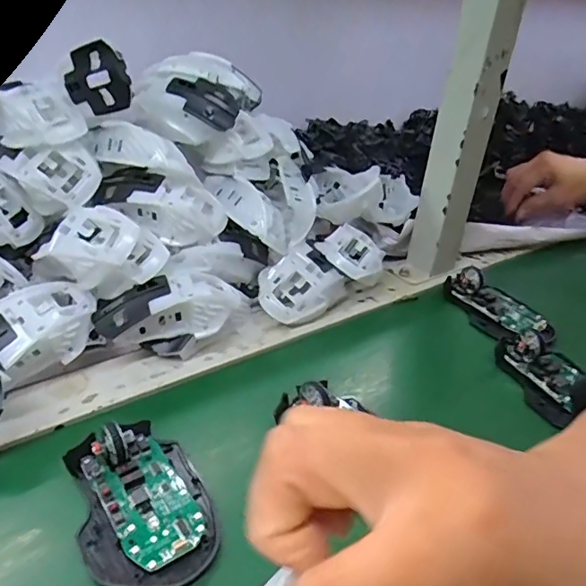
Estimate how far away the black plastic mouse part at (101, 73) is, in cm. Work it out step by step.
Opposite edges: (98, 39), (98, 116)
Actual span: about 6.3 cm
Apparent span = 116 - 39 = 77 px
Focal length: about 520 px
Distance from the camera = focal length * actual span / apparent span = 520 * 6.3 / 77 = 42.5 cm
